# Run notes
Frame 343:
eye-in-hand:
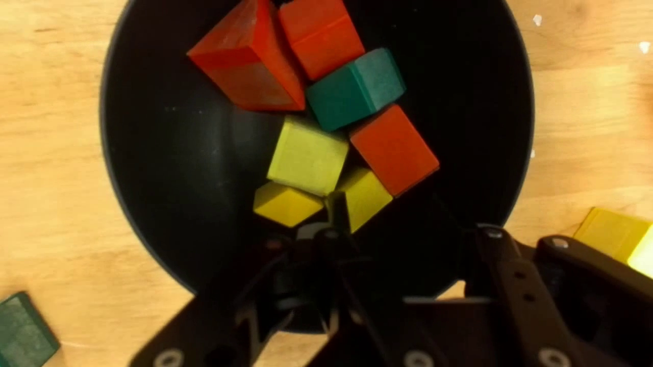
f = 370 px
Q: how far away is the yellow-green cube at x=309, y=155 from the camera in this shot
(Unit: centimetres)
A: Approximately 17.9 centimetres.
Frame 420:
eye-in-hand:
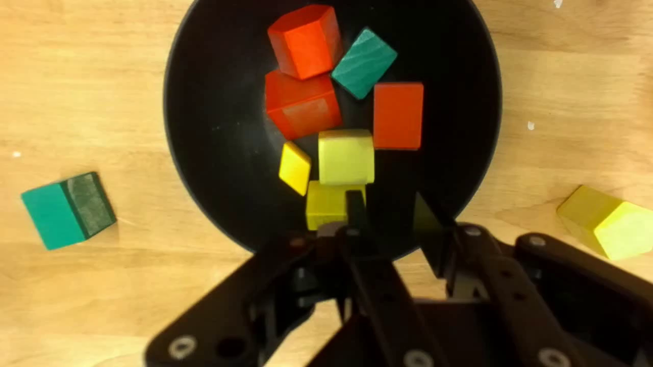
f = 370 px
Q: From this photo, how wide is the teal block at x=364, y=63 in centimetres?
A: Approximately 3.3 centimetres.
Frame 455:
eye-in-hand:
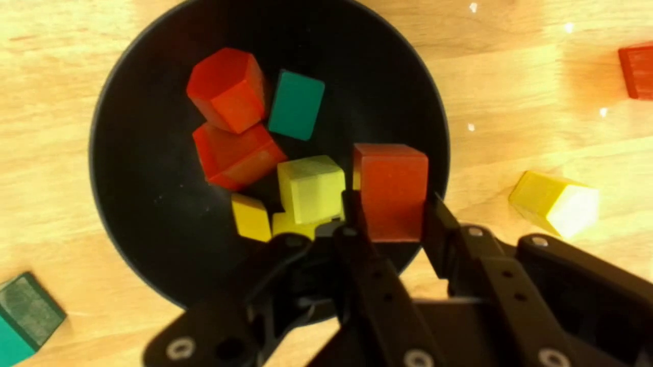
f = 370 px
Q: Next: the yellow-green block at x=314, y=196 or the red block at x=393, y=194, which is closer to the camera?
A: The red block.
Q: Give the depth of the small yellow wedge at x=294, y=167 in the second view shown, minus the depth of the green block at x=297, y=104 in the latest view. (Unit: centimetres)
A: 3.3 centimetres.
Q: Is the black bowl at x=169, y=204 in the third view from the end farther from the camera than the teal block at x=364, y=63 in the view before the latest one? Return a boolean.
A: False
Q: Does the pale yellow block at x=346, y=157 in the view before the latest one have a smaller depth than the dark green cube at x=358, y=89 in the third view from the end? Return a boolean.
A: False
